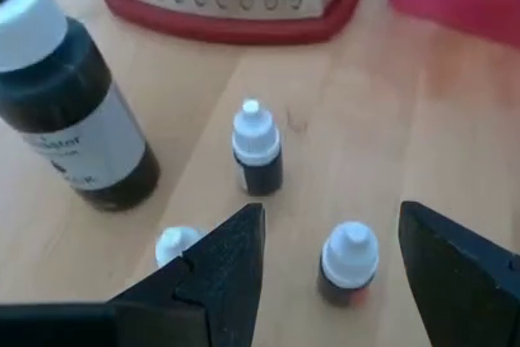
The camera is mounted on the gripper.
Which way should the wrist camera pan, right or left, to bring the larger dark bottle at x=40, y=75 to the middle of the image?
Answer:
left
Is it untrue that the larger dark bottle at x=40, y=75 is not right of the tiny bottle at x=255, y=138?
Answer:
no
